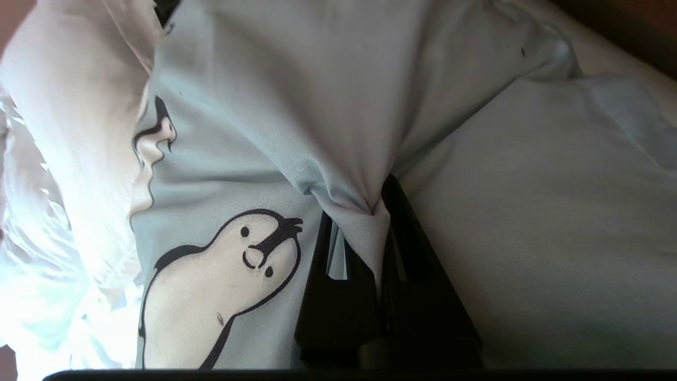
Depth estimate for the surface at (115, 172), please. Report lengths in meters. 0.650 meters
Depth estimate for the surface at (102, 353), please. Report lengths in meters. 0.897 meters
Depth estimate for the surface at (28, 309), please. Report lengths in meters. 0.921 meters
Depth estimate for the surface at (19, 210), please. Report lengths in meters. 0.823 meters
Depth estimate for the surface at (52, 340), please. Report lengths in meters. 1.003 meters
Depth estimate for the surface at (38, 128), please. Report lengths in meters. 0.748 meters
